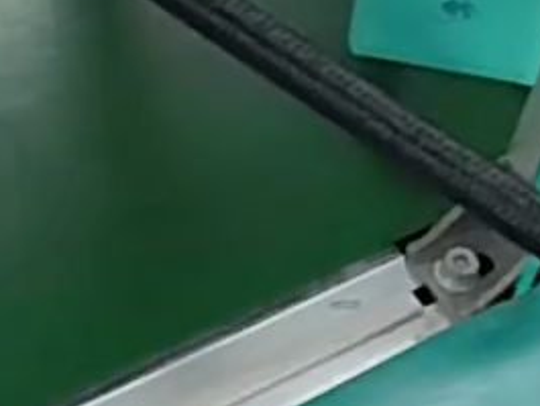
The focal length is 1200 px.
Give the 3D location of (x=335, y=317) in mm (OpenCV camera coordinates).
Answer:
(24, 42, 438)

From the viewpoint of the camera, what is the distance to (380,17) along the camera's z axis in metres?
0.486

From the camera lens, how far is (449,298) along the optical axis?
0.442m

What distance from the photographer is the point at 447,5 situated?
482 mm

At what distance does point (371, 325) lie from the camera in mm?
437

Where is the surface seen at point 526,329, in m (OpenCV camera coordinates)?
(0.089, 0.044, 0.423)

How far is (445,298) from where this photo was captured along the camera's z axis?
443mm

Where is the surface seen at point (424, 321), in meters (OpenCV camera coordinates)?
(0.056, 0.043, 0.440)

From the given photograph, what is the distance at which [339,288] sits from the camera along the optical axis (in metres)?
0.445

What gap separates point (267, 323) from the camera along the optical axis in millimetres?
432

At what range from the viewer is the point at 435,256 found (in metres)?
0.447

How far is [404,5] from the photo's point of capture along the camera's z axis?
0.484 meters
